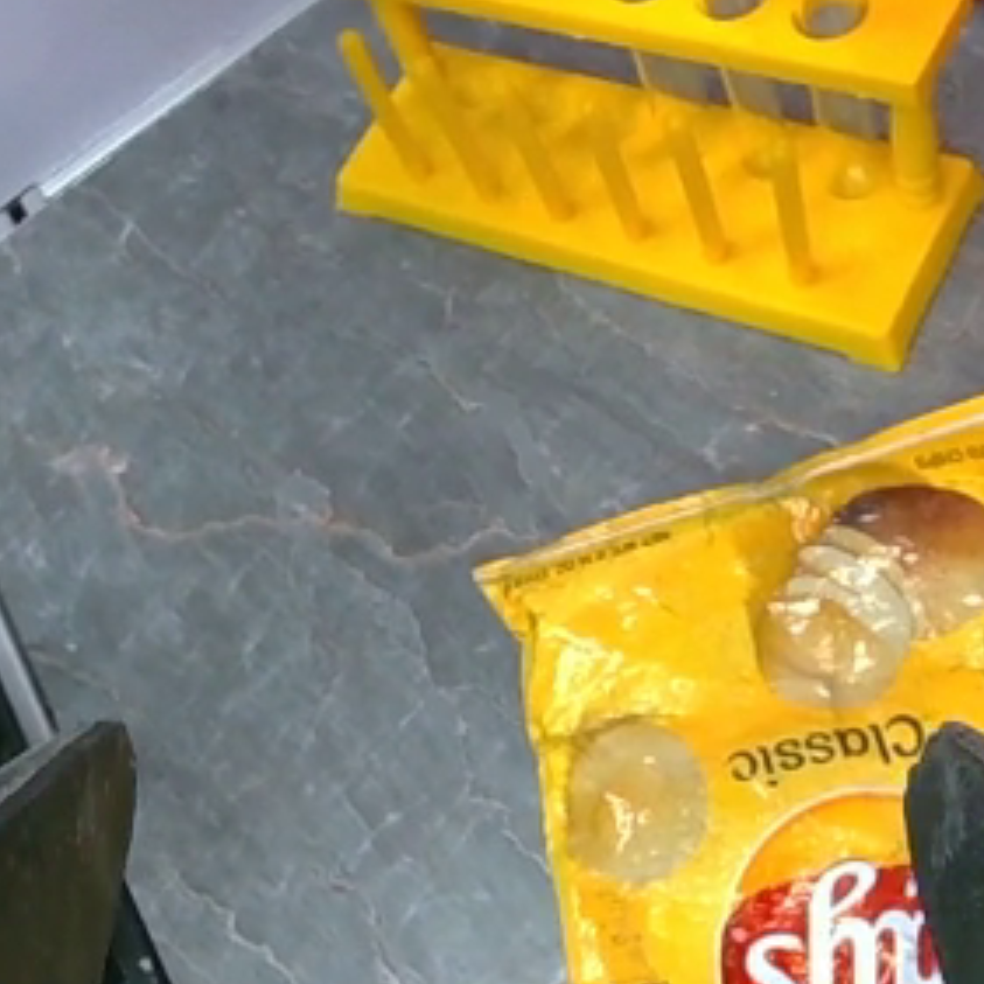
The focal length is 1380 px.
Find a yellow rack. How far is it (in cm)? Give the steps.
Position in the image: (793, 229)
Endpoints: (354, 80), (983, 182)
Apparent size = √((983 − 354)² + (182 − 80)²) = 637 px
Real size ≈ 21.8 cm
Distance = focal length × real size ÷ apparent size = 1380 × 21.8 ÷ 637 = 47.2 cm
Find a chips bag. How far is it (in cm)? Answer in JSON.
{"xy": [744, 656], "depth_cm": 40.0}
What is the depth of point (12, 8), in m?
0.612
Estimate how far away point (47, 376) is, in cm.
56.3
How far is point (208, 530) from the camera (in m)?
0.506
